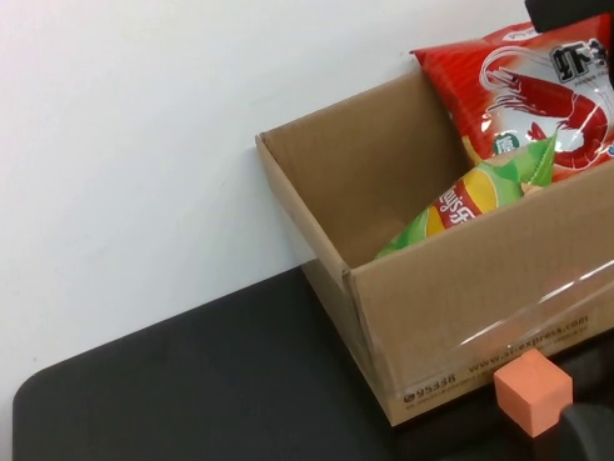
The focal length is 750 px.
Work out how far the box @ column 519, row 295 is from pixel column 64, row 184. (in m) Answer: Best guess: 0.362 metres.
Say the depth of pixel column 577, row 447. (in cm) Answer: Pixel column 577, row 447 sits about 10.0 centimetres away.
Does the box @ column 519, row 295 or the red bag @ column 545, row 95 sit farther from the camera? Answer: The red bag is deeper.
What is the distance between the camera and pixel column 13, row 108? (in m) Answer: Depth: 0.571 metres.
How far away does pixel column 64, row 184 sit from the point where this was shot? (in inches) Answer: Approximately 24.1 inches.
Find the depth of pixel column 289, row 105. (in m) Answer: It's 0.642 metres away.
